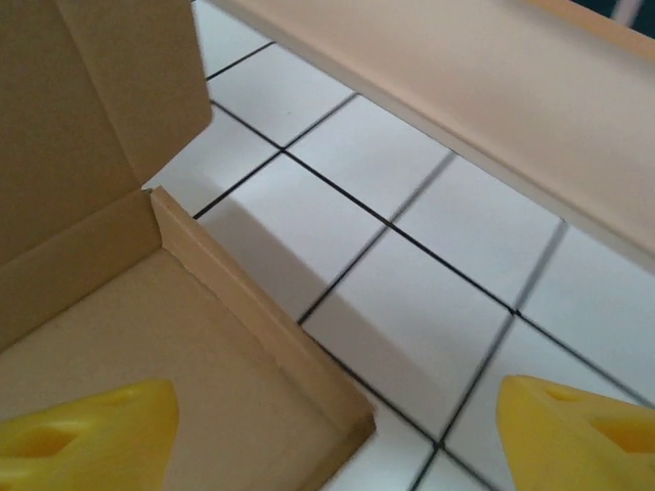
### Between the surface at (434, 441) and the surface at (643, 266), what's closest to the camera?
the surface at (434, 441)

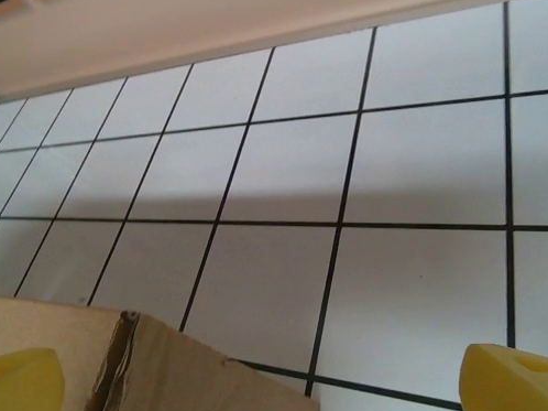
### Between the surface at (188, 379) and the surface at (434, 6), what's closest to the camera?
the surface at (188, 379)

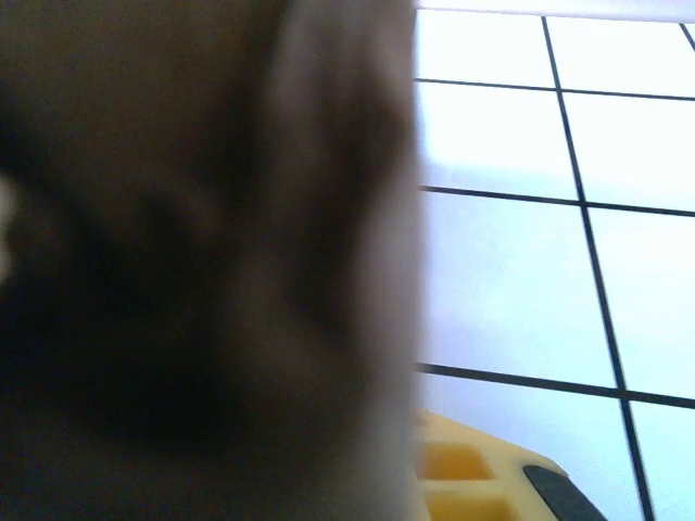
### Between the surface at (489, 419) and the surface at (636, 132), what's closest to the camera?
the surface at (489, 419)

